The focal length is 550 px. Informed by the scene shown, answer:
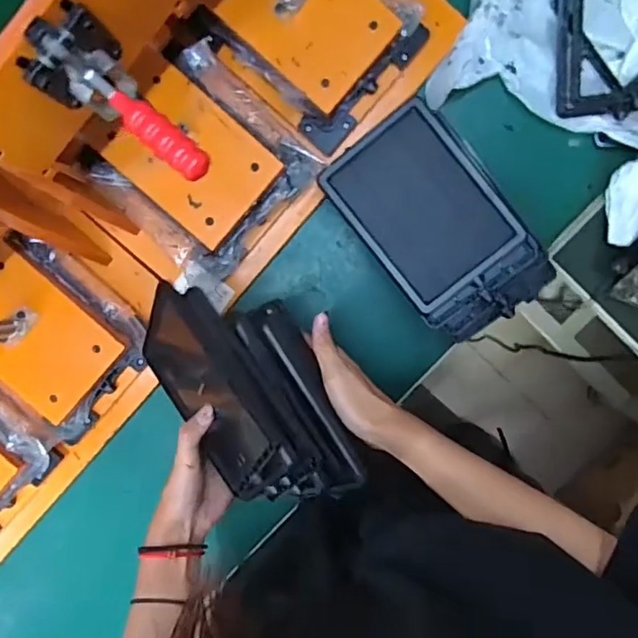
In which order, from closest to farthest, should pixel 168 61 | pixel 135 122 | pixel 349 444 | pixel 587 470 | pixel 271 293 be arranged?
pixel 135 122
pixel 349 444
pixel 168 61
pixel 271 293
pixel 587 470

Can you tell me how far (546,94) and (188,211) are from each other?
0.368 metres

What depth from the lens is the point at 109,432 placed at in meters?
0.581

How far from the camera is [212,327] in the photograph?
43.7 cm

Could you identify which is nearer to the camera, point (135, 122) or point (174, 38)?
point (135, 122)

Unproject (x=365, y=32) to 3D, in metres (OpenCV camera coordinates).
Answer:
(0.041, -0.251, 0.489)

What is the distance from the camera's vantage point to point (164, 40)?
498mm

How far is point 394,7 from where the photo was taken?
0.493m

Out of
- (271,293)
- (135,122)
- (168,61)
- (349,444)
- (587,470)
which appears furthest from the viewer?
(587,470)

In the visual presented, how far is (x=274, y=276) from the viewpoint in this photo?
56.6 cm

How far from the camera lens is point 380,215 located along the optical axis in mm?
508

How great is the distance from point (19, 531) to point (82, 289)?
275mm

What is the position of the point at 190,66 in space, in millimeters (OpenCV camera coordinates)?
(-115, -225, 499)

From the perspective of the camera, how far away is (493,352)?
1358mm

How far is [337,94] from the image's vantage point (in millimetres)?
495

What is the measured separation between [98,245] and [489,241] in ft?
1.242

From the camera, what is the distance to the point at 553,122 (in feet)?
1.805

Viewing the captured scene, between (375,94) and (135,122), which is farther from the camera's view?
(375,94)

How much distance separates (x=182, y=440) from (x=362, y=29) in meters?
0.388

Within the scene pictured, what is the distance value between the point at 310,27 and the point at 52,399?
1.367 feet

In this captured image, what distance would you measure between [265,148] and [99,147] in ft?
0.492

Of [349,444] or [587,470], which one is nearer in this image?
[349,444]

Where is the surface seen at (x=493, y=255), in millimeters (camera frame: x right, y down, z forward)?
(157, -56, 495)
